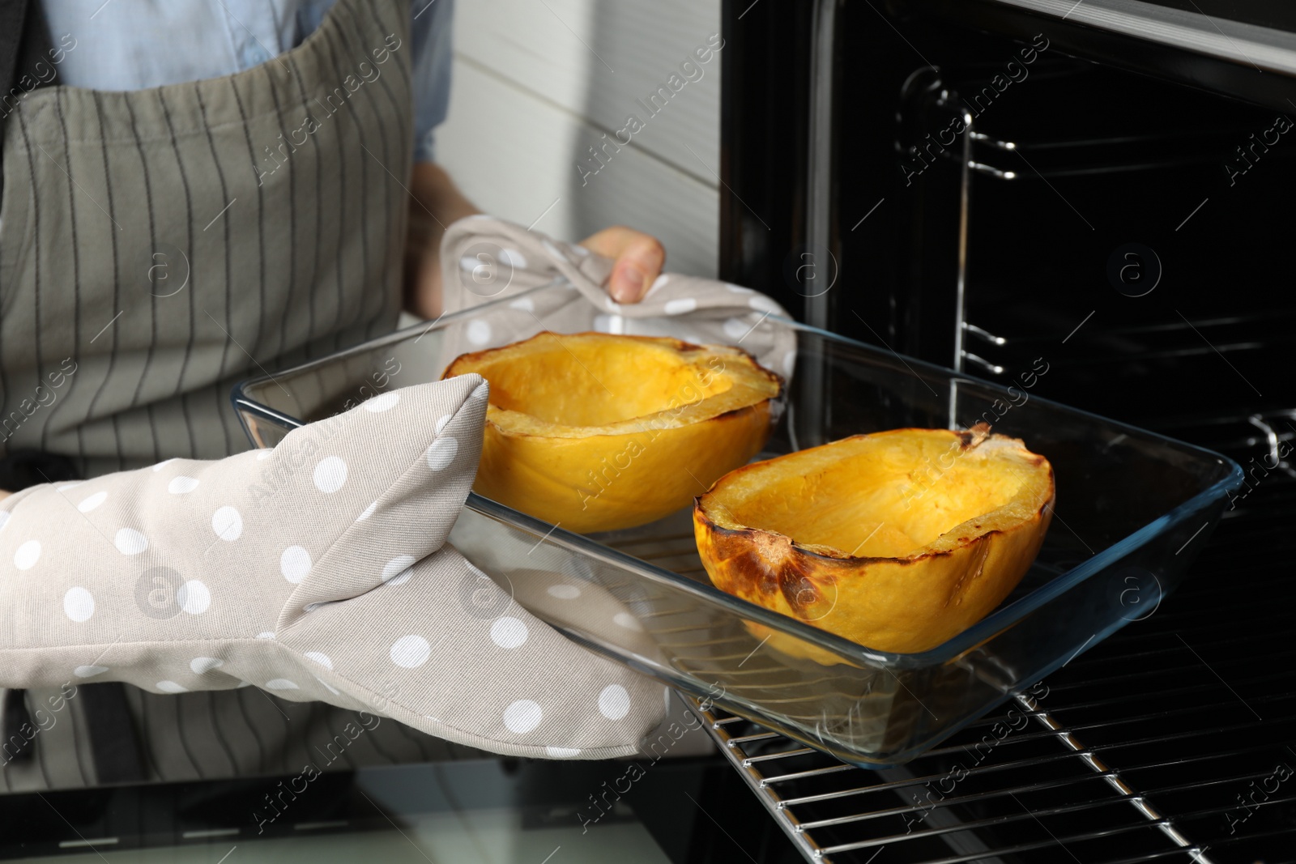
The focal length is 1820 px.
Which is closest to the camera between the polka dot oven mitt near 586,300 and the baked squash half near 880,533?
the baked squash half
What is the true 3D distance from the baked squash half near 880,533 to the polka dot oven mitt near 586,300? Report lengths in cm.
25.7 cm
